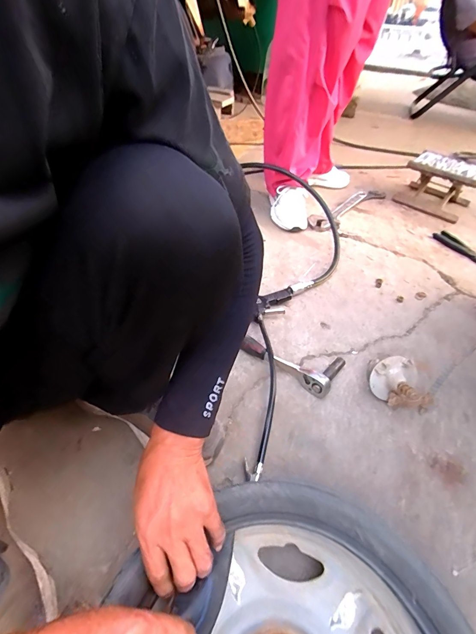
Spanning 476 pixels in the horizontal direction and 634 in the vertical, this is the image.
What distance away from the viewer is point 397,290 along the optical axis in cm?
85.6

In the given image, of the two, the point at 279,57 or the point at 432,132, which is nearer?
the point at 279,57

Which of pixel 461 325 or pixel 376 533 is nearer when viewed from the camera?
pixel 376 533

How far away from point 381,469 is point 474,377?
12.87 inches

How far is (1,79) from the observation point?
0.504ft

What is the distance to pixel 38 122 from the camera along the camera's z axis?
0.164 m

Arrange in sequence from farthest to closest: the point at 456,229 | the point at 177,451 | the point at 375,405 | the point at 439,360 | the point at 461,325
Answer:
1. the point at 456,229
2. the point at 461,325
3. the point at 439,360
4. the point at 375,405
5. the point at 177,451

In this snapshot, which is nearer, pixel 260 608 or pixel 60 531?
pixel 260 608

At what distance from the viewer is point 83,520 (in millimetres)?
442

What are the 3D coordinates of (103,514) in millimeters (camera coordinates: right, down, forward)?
(-184, 272, 455)

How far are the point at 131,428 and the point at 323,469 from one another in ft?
1.024

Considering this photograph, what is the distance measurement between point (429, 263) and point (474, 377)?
0.413 m

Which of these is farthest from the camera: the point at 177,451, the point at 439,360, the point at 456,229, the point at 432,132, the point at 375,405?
the point at 432,132

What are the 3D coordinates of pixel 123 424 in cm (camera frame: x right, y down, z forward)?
(-18.8, 17.6, 54.3)

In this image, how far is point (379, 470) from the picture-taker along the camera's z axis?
1.697ft

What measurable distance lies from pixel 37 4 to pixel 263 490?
1.466 feet

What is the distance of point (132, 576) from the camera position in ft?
1.134

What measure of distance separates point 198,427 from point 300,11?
2.842 feet

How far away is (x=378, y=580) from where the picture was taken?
35.5 centimetres

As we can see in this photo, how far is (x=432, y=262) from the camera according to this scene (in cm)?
98.2

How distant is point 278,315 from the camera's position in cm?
74.9

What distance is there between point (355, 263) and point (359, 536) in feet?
2.343

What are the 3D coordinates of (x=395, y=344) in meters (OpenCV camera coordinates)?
(0.344, 0.060, 0.723)
